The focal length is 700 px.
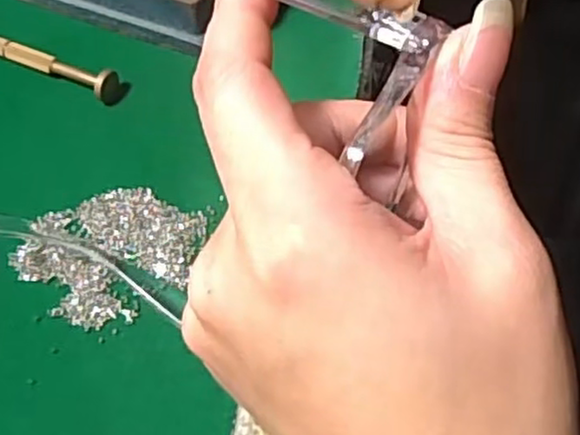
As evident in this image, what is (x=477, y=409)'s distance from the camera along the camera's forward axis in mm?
131

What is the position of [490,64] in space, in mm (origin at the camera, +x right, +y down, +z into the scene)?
(43, -33, 152)

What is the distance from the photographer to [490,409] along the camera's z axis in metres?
0.132

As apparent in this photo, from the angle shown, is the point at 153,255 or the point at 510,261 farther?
the point at 153,255

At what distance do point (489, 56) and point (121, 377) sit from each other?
0.186m

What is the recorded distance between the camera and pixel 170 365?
0.894 ft

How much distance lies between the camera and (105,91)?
328 mm

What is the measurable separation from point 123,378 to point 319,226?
169 mm

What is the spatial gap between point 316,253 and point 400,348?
23 mm

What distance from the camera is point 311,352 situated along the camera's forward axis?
13.1cm

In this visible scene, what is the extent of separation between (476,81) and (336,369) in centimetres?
6.9

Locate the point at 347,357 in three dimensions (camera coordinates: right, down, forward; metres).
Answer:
(0.010, 0.025, 0.130)

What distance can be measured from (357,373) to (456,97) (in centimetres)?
6.3

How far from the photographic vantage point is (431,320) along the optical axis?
129 mm

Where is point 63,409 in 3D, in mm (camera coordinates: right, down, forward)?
(-85, 71, 262)

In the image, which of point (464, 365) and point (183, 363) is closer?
point (464, 365)

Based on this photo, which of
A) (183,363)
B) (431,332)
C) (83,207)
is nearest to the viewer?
(431,332)

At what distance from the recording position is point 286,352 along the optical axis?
134 millimetres

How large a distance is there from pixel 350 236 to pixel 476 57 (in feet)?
0.176

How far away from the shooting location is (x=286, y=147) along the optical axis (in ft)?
0.441

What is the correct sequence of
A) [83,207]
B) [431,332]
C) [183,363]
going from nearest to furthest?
1. [431,332]
2. [183,363]
3. [83,207]

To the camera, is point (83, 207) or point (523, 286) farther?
point (83, 207)

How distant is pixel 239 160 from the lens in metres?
0.135
